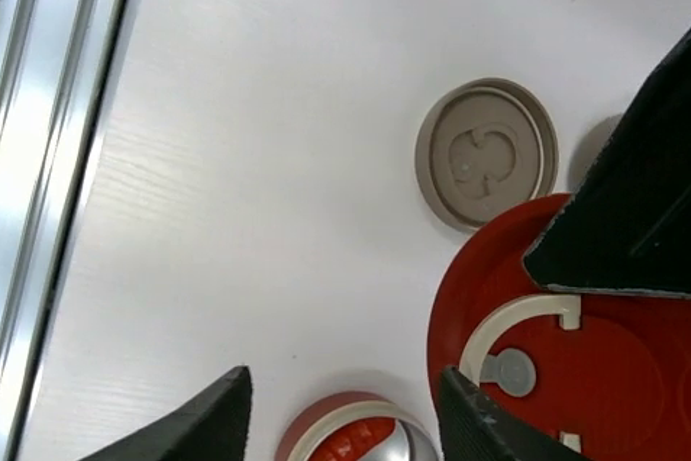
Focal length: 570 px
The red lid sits 3.7 inches from the gripper's fingertips.
